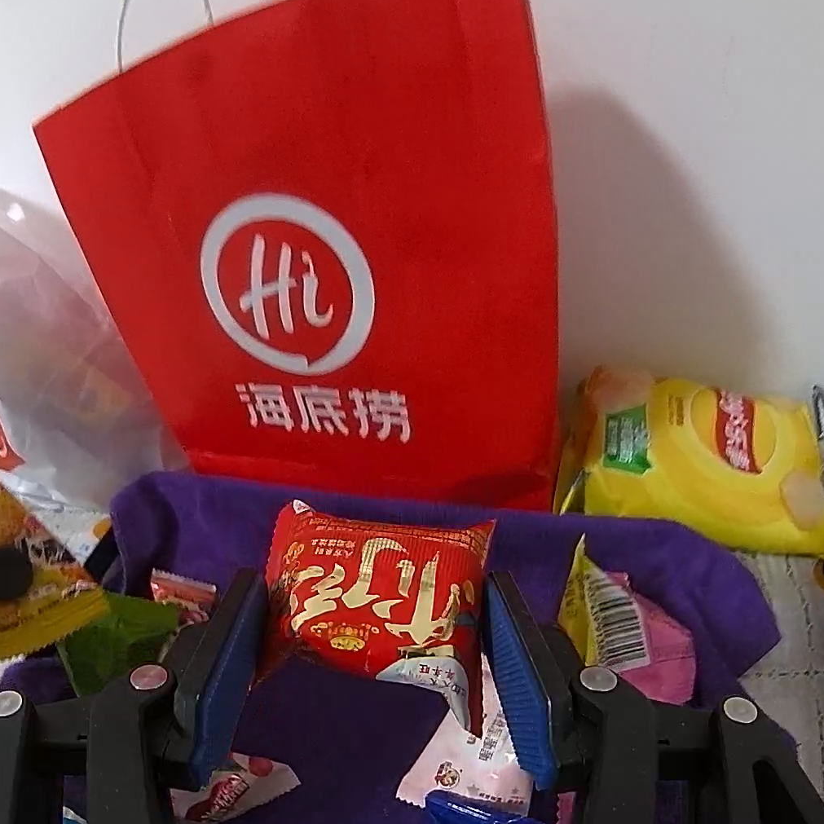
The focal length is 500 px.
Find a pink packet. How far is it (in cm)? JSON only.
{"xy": [657, 632], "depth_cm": 14.0}
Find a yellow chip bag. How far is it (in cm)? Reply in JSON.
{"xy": [698, 460], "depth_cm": 22.8}
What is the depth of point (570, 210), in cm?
25.3
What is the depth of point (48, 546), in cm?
15.5
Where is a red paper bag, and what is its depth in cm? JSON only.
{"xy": [330, 224], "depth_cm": 17.3}
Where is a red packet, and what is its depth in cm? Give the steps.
Position in the image: (376, 599)
Opposite edges: (272, 603), (475, 624)
Apparent span = sqrt((475 - 272)**2 + (624 - 603)**2) = 204 px
True span ~ 4.5 cm
Distance = focal length * true span / apparent span = 500 * 4.5 / 204 = 11.0 cm
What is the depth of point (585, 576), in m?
0.161
